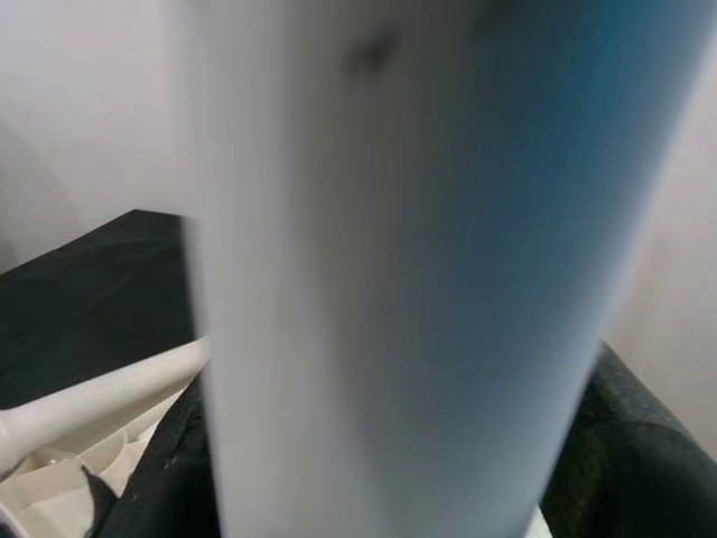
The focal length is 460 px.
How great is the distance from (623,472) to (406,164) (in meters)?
0.055

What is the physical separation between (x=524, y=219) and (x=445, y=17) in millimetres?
29

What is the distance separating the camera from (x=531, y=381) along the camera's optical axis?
0.067 meters

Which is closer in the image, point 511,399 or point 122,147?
point 511,399

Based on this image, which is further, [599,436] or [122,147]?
[122,147]

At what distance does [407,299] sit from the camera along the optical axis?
65mm

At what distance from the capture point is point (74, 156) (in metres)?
0.840

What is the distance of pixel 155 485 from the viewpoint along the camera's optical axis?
60mm

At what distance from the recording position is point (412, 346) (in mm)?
66

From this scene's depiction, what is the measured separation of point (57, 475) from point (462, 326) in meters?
0.416

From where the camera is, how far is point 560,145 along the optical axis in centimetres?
6.2

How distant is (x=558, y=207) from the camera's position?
2.53 inches

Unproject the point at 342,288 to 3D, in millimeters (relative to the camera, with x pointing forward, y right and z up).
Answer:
(71, -3, -3)

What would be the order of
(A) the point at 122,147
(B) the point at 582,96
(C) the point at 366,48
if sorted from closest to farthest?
(B) the point at 582,96 < (C) the point at 366,48 < (A) the point at 122,147

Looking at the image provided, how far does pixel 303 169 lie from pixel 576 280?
6.2 cm

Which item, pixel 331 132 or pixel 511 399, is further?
pixel 331 132

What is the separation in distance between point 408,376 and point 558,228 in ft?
0.099

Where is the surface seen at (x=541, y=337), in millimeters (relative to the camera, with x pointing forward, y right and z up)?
(68, 26, -10)

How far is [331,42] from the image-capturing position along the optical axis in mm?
91

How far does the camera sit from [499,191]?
2.39 inches

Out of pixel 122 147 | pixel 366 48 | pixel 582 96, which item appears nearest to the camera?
pixel 582 96

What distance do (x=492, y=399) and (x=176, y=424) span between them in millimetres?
45

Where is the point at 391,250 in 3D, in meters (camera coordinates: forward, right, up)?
(0.065, 0.004, 0.003)
